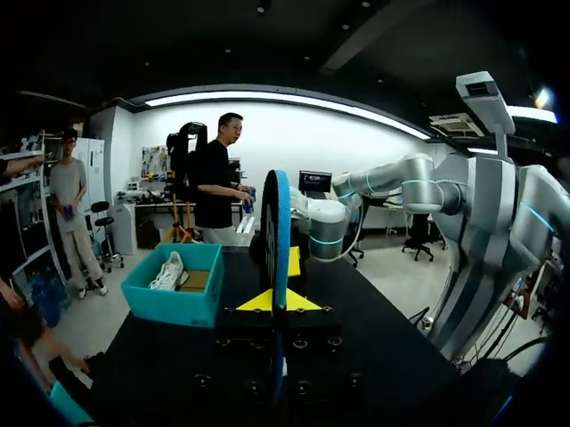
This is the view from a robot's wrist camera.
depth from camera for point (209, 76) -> Estimated at 221 cm.
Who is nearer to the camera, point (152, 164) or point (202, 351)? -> Point (202, 351) is closer.
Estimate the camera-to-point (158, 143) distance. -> Around 265 cm.
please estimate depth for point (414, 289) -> 177 cm.
